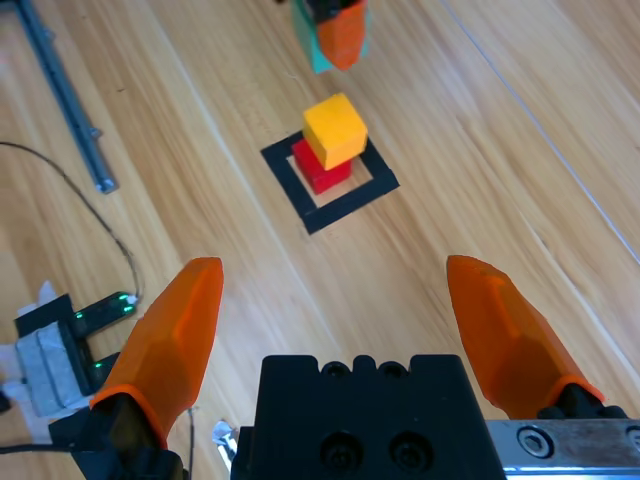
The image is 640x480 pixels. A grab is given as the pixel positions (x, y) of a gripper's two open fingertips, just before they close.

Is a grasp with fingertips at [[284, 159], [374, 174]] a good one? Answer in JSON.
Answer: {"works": false, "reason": "slips"}

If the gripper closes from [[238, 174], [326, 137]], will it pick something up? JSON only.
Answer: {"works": false, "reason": "finger_hits_object"}

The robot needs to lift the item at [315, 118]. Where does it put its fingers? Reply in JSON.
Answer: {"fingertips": [[300, 105], [353, 184]]}

